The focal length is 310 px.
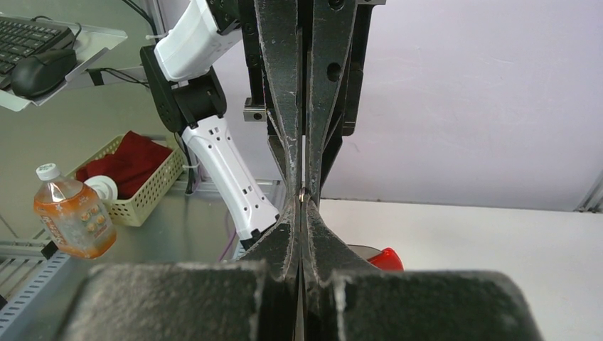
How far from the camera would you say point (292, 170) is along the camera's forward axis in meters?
0.156

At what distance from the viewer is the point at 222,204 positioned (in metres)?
0.751

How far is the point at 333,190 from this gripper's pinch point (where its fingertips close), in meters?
0.691

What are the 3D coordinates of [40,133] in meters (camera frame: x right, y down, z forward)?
(-0.846, -0.120, 0.974)

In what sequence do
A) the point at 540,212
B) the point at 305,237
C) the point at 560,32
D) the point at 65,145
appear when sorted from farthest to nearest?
1. the point at 65,145
2. the point at 540,212
3. the point at 560,32
4. the point at 305,237

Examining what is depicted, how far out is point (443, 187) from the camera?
796 mm

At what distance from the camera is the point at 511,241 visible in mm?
656

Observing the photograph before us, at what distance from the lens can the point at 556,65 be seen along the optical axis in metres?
0.604

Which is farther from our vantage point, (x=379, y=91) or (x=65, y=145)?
(x=65, y=145)

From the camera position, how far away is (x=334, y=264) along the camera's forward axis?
75 millimetres

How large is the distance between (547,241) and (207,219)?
74.9 centimetres

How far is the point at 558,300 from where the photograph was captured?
542 mm

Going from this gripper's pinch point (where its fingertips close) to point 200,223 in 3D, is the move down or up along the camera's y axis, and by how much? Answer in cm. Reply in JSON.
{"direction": "down", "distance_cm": 10.3}

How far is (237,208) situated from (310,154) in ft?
1.106

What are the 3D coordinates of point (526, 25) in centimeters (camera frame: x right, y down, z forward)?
(41.7, -27.3, 56.9)

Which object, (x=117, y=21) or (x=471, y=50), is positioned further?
(x=117, y=21)

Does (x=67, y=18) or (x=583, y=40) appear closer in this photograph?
(x=583, y=40)

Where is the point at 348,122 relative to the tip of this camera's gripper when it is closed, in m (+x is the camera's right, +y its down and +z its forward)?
(0.032, -0.049, 0.058)

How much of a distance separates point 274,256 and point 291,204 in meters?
0.055

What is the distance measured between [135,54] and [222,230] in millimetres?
425

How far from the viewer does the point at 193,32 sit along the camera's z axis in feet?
1.126

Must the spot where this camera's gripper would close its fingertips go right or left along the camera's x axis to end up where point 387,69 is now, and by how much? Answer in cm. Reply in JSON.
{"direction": "right", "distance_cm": 17.7}

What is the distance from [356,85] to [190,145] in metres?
0.343

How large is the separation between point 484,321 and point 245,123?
74.2 centimetres

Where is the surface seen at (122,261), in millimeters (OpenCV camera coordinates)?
(-363, 181, 608)

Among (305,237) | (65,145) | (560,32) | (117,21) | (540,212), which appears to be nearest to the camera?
(305,237)

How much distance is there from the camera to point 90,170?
729mm
